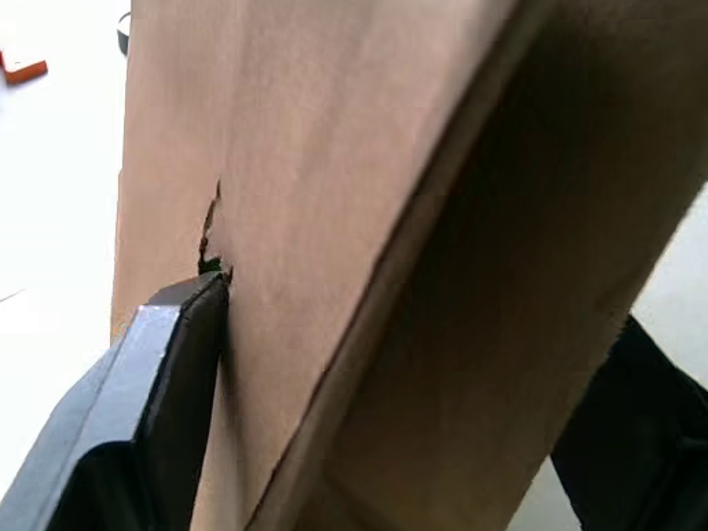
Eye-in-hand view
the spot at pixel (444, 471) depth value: 7 centimetres
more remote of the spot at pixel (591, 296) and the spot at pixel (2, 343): the spot at pixel (2, 343)
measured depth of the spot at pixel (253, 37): 8 centimetres
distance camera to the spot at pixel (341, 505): 7 centimetres
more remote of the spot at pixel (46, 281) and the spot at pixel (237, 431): the spot at pixel (46, 281)
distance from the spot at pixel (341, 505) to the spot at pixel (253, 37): 7 centimetres
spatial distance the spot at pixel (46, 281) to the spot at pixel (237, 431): 15 centimetres
